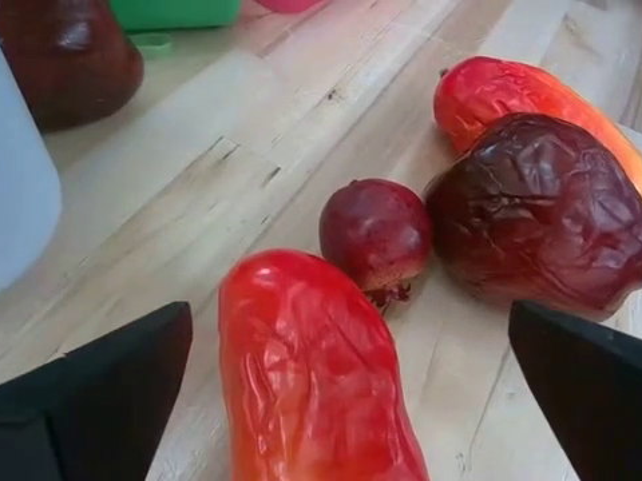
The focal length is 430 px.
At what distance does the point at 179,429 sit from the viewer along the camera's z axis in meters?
0.15

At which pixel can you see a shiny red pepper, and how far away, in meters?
[314,374], 0.120 meters

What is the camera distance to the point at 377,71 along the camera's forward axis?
0.29m

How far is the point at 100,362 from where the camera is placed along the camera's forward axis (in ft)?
0.23

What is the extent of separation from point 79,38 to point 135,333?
160 millimetres

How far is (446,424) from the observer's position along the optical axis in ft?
0.56

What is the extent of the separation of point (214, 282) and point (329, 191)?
77 mm

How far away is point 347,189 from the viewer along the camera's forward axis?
0.18 m

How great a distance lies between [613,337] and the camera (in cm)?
8.3

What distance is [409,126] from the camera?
26.4 cm

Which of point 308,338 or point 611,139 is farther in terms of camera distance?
point 611,139

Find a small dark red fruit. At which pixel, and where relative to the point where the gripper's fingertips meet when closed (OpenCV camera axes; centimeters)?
(377, 237), offset (1.3, -2.1, 5.9)

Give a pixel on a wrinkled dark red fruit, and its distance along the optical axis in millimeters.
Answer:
[542,215], 154 millimeters

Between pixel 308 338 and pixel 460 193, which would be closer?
pixel 308 338

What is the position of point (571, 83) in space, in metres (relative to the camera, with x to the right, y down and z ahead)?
(0.182, -0.114, 0.315)

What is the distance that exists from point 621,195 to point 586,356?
0.10m

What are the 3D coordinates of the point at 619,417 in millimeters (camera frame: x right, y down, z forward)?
(52, 31, 74)

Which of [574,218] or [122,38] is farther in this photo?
[122,38]

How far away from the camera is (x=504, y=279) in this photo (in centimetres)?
16.9

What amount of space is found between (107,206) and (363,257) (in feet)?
0.40
